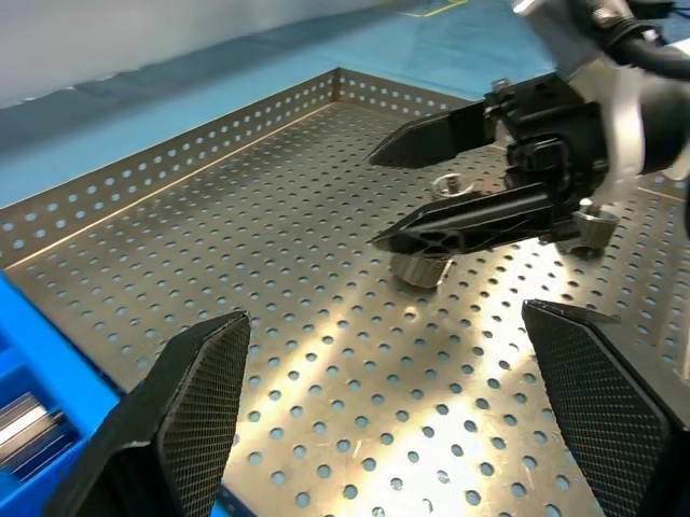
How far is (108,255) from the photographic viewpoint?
30.2 centimetres

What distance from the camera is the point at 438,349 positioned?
0.807ft

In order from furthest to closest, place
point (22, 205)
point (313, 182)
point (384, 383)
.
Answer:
point (313, 182) > point (22, 205) > point (384, 383)

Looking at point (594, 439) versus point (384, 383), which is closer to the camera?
point (594, 439)

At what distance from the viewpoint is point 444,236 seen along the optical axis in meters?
0.183

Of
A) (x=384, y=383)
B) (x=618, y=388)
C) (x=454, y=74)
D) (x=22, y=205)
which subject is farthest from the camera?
(x=454, y=74)

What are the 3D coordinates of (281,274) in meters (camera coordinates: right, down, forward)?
(-0.043, 0.008, 0.291)

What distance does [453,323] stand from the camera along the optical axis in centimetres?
26.0

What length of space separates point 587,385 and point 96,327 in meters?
0.265

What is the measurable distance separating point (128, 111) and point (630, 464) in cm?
55.7

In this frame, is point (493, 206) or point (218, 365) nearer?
point (218, 365)

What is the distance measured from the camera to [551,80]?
0.193 meters

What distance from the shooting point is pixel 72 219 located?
1.031 feet

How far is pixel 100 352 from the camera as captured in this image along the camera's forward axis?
0.790 ft

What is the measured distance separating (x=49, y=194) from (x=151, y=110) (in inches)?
9.23

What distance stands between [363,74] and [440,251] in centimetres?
34.8

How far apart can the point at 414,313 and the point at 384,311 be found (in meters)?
0.019

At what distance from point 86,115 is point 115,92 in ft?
0.229

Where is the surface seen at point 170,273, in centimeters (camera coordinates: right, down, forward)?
(-12.0, 0.8, 29.1)

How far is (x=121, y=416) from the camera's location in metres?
0.064

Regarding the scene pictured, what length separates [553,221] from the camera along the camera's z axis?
0.180 m

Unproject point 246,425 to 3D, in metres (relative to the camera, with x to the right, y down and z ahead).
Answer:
(-0.049, 0.081, 0.208)

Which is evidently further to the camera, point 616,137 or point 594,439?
point 616,137
